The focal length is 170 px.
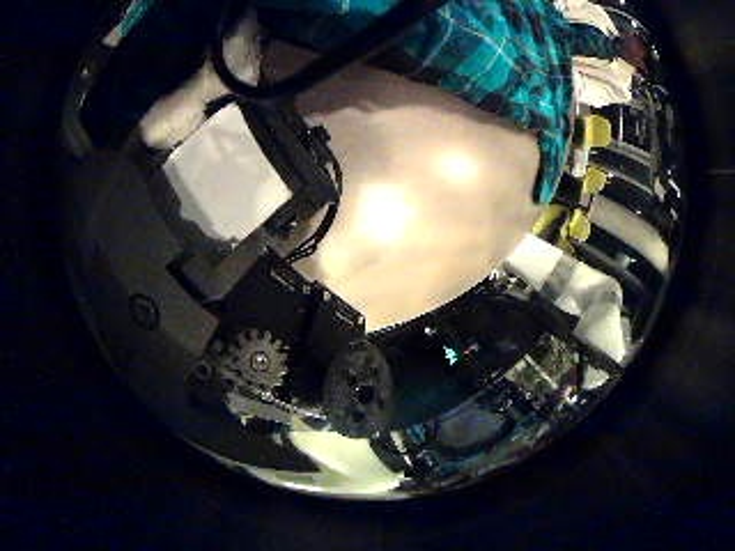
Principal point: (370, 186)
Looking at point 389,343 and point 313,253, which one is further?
point 389,343

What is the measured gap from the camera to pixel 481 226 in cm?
15.4

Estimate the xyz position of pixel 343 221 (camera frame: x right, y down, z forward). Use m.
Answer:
(-0.017, 0.022, 0.106)

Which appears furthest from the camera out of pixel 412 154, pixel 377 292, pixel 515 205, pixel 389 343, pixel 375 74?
pixel 389 343

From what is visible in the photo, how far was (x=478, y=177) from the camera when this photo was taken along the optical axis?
0.436 ft

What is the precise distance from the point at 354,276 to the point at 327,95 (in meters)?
0.123

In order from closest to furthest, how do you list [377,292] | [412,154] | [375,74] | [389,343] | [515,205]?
[375,74], [412,154], [377,292], [515,205], [389,343]

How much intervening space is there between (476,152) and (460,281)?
150mm

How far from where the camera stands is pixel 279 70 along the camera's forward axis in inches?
2.79

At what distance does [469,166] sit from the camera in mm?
126

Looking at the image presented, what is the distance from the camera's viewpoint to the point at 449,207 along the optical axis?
131mm

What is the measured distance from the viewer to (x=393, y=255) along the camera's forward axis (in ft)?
0.418

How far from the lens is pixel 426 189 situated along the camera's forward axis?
0.118 meters

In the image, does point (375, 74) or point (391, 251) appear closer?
point (375, 74)

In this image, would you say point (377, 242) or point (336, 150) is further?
point (377, 242)

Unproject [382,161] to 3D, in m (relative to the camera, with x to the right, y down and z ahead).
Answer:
(0.007, -0.014, 0.102)

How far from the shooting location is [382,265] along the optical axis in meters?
0.127

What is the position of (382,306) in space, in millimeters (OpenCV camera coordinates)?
(12, 115, 145)

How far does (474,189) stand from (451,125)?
6.1cm

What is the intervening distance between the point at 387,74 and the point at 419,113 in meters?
0.030

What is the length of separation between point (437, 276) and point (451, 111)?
0.151 m

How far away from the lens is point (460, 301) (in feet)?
1.006
